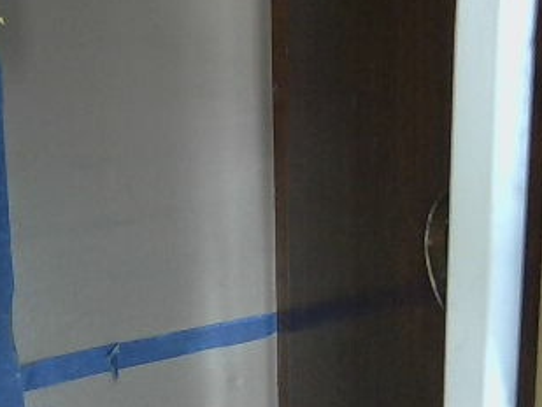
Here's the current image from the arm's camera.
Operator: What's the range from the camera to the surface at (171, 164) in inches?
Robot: Approx. 11.7 inches.
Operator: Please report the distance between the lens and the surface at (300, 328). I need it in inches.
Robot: Approx. 12.6 inches.
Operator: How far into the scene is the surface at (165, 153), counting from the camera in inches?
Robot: Approx. 11.6 inches.
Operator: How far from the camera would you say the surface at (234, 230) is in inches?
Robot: Approx. 12.5 inches.
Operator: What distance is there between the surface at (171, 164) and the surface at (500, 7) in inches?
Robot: Approx. 6.6 inches.
